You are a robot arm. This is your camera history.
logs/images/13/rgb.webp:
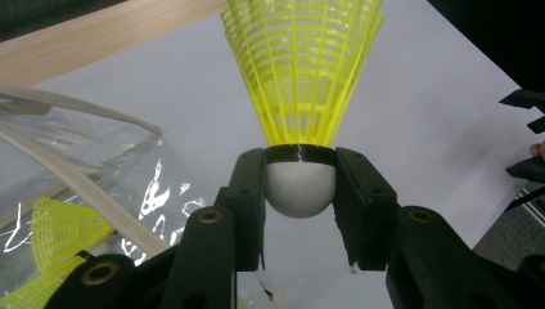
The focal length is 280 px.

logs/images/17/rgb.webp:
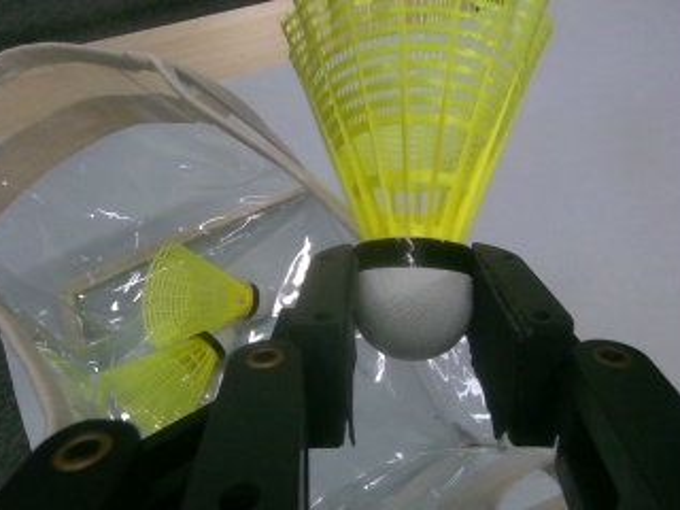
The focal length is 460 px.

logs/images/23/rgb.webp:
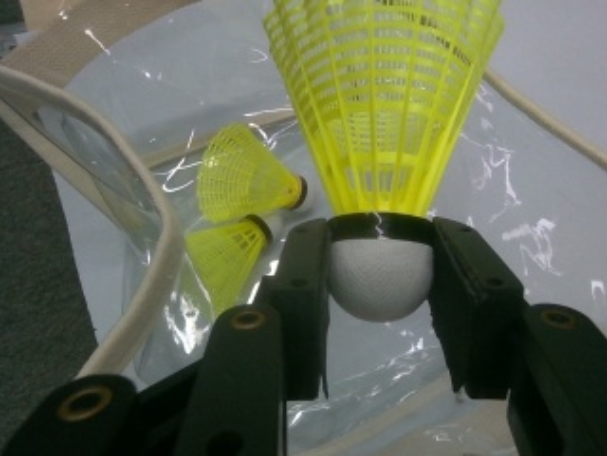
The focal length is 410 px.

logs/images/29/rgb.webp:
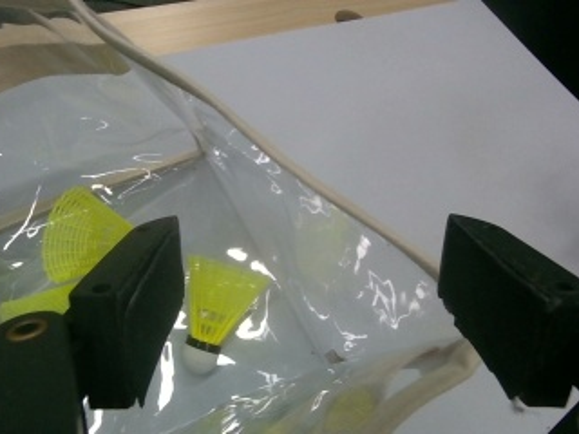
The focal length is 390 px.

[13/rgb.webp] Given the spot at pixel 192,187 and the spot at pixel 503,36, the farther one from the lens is the spot at pixel 503,36.
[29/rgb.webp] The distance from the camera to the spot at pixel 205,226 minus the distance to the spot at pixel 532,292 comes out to 0.272 meters.
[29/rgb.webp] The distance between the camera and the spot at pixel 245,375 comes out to 0.301 meters.
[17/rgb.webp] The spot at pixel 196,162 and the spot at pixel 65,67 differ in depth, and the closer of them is the spot at pixel 65,67.
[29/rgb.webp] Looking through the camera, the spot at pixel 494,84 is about 0.559 meters away.
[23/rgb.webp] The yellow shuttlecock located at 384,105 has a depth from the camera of 0.096 meters.
